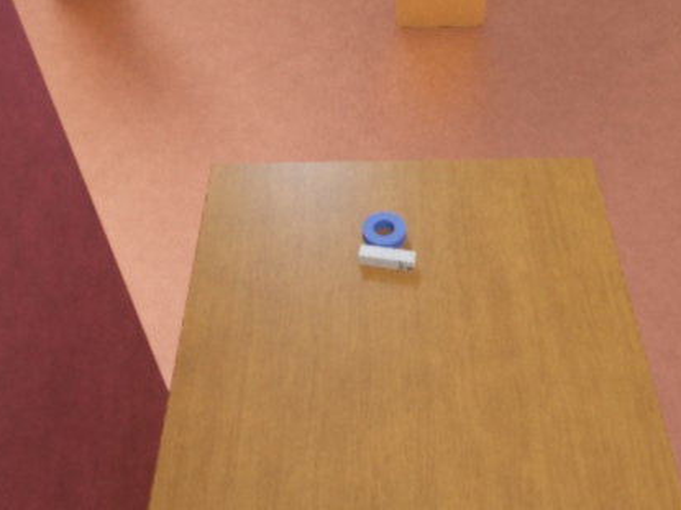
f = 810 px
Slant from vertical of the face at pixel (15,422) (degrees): 0
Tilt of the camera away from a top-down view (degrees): 40
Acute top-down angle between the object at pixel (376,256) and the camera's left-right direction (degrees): 12
